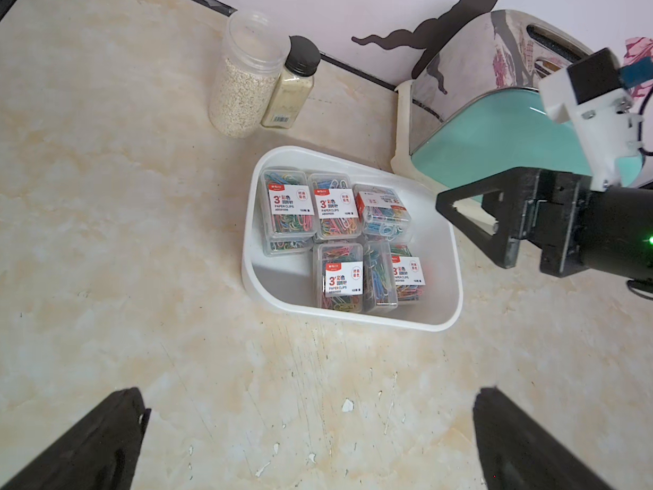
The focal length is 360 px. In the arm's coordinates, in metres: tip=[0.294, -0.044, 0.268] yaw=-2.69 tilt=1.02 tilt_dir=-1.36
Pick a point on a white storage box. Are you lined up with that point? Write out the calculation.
White storage box: at (277, 278)
Going straight down, the gripper lands at: (194, 419)
Error right in the image ≈ 0.068 m
Error up in the image ≈ 0.122 m
Image right, in the arm's axes = (cos(yaw), sin(yaw)) = (cos(-2.69), sin(-2.69)) = (-0.900, -0.436)
Image up, in the arm's axes = (-sin(yaw), cos(yaw)) = (0.436, -0.900)
Move = error right × image right + error up × image up = 0.068 × (-0.900, -0.436) + 0.122 × (0.436, -0.900) = (-0.008, -0.139) m
Goal = tip + move = (0.294, -0.044) + (-0.008, -0.139) = (0.286, -0.183) m
Length of the move = √((-0.008)² + (-0.139)²) = 0.139 m
Lined up (within 0.02 m)? 0.139 ≥ 0.02, so no
